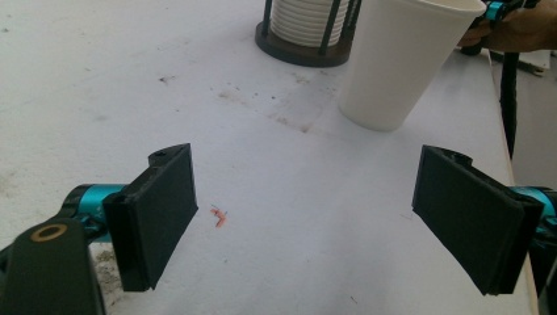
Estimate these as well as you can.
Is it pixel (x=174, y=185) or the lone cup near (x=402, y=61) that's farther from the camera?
The lone cup near (x=402, y=61)
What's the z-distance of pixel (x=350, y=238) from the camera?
About 5.7 in
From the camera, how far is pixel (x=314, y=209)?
About 6.1 in
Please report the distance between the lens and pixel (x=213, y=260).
About 5.0 in
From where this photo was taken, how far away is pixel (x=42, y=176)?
About 5.7 in
